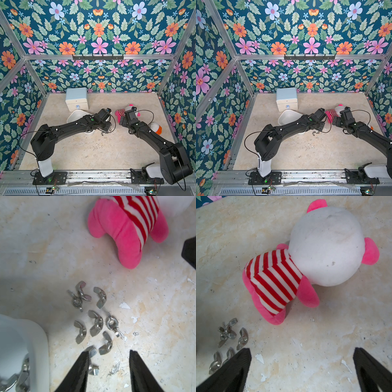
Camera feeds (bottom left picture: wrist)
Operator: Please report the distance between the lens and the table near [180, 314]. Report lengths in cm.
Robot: Roughly 19.0 cm.
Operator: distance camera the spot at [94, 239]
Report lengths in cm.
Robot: I'd estimate 20.8 cm.
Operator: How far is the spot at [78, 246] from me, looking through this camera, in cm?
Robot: I'd say 20.7 cm.
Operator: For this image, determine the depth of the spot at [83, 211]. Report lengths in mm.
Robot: The spot at [83, 211] sits about 216 mm away.
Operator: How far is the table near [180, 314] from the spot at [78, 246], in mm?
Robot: 225 mm
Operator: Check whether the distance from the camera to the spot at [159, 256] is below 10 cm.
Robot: No.
